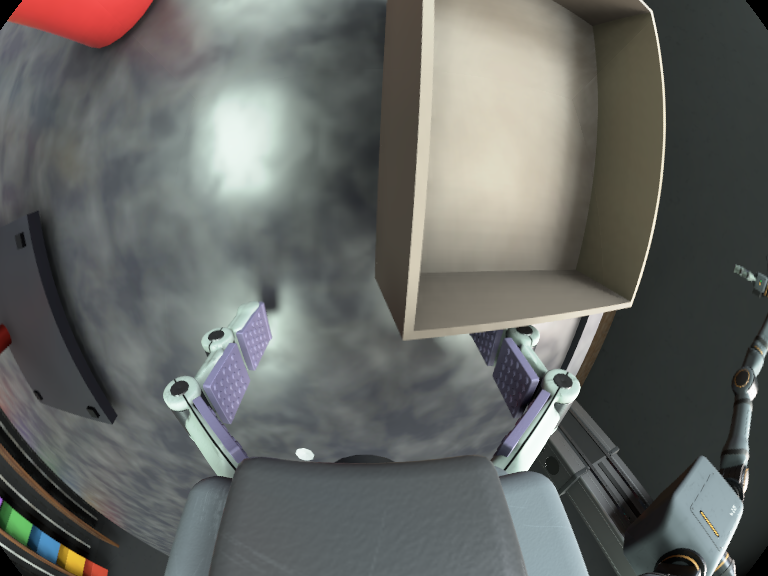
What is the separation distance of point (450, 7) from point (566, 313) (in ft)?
0.465

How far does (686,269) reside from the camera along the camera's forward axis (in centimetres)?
104.7

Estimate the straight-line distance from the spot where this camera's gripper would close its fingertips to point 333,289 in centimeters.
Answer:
2.9

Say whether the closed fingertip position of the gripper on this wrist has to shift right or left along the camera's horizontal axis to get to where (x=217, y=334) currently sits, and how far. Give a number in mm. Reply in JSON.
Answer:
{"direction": "left", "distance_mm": 64}

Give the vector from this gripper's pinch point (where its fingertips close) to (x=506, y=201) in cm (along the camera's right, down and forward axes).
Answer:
(6.5, -5.7, -2.0)

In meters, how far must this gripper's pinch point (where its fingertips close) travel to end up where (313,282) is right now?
0.037

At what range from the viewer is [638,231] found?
0.322 ft

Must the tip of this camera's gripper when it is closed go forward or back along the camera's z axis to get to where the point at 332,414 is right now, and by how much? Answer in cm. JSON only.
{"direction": "forward", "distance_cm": 5.5}

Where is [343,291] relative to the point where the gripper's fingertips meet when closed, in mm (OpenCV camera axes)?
(-15, -13, 15)

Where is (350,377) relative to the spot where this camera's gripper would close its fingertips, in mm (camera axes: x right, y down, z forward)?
(-16, 45, 42)

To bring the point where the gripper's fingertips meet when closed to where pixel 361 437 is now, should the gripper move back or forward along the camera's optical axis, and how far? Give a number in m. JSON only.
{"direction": "forward", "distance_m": 0.074}

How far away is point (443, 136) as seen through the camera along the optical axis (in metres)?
0.102

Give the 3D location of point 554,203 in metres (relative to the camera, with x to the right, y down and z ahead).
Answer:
(0.091, -0.045, 0.125)

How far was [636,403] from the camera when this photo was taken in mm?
1399

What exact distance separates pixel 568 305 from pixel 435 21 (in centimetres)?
13.5

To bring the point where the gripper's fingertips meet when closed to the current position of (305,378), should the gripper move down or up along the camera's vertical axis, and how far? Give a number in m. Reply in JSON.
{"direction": "down", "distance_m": 0.045}

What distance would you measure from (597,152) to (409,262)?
14.5 cm

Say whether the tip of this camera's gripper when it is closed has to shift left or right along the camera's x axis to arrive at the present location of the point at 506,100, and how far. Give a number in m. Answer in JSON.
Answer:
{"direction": "right", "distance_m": 0.063}

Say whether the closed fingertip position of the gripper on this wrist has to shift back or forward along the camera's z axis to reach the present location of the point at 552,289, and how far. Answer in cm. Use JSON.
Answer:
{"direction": "back", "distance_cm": 2.3}

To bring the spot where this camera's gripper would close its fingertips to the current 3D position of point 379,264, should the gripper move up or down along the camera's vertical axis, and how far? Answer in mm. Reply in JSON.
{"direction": "up", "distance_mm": 25}
